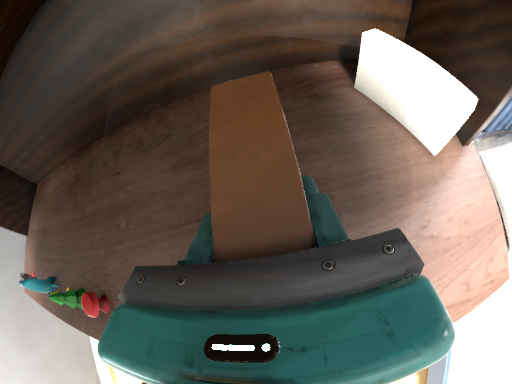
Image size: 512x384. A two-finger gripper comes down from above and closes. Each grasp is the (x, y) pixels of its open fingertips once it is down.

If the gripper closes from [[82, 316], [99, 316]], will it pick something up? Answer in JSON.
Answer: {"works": false, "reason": "finger_hits_object"}

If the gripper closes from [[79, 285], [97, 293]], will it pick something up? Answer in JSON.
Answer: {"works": false, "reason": "finger_hits_object"}

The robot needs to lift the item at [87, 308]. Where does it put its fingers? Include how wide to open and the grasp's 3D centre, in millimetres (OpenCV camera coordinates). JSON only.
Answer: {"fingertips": [[91, 281], [110, 327]], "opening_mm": 83, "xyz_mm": [-244, 175, 207]}

